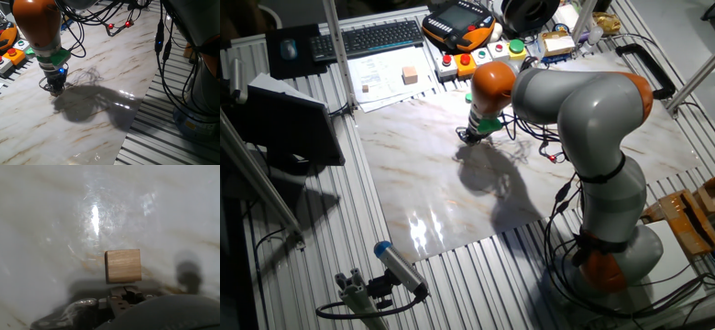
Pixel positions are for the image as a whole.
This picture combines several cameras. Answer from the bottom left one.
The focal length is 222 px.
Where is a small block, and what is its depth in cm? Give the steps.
Pixel: (122, 265)
Edge pixels: (105, 267), (140, 265)
Apparent size = sqrt((140 - 105)^2 + (267 - 265)^2) = 35 px
Real size ≈ 3.3 cm
Distance from the camera = focal length * real size / apparent size = 222 * 3.3 / 35 = 20.9 cm
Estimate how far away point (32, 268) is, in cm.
23.6
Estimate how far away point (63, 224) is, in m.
0.237
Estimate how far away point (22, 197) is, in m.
0.239
